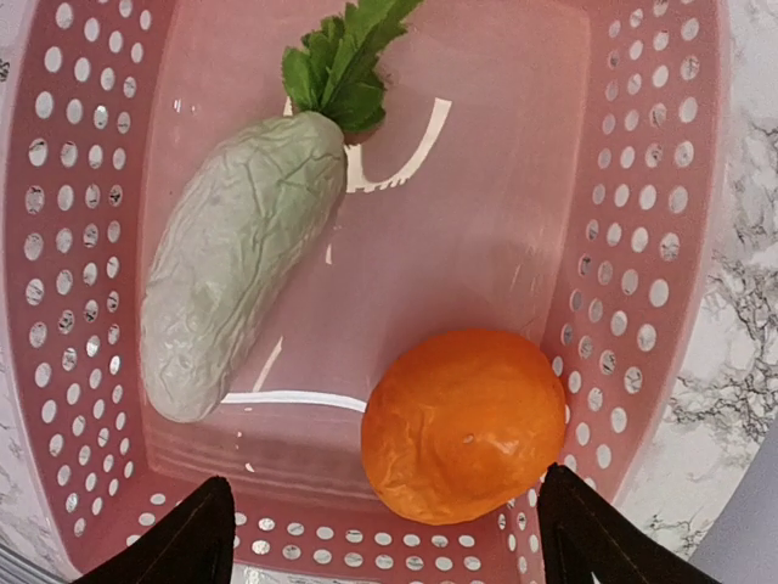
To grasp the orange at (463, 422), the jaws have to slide right.
